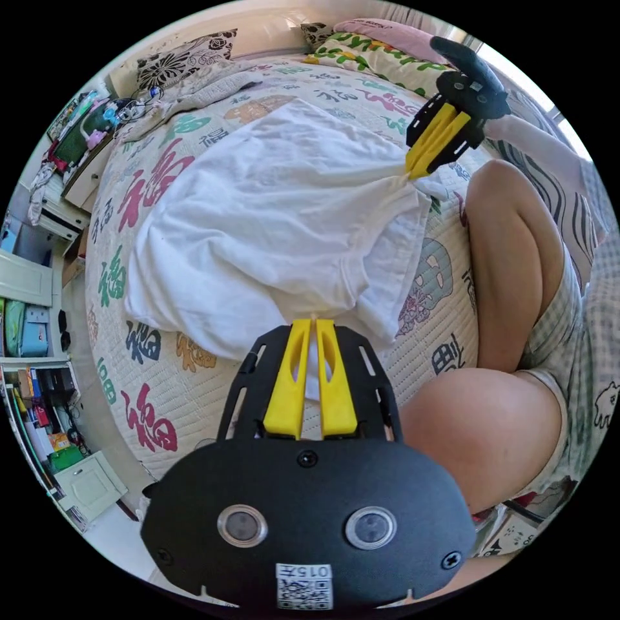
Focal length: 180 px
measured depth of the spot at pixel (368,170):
23.3 centimeters.
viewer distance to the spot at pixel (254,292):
20.6 centimeters.
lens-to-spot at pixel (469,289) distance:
23.1 centimeters.
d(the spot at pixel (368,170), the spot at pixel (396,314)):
23.7 centimeters.
